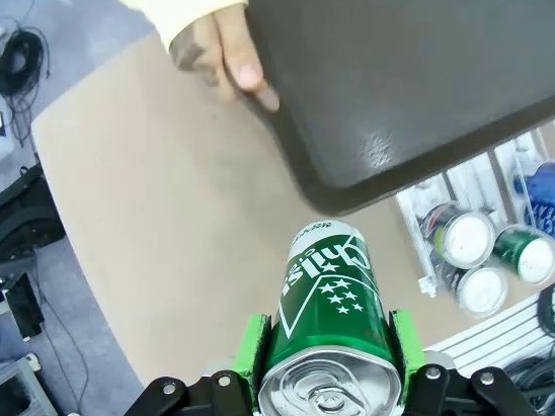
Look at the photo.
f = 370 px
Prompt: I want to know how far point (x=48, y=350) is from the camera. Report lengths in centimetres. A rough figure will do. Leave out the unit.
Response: 167

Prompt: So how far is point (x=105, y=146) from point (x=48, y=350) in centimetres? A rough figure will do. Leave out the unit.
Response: 177

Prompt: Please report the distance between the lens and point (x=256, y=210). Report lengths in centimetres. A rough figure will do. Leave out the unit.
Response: 50

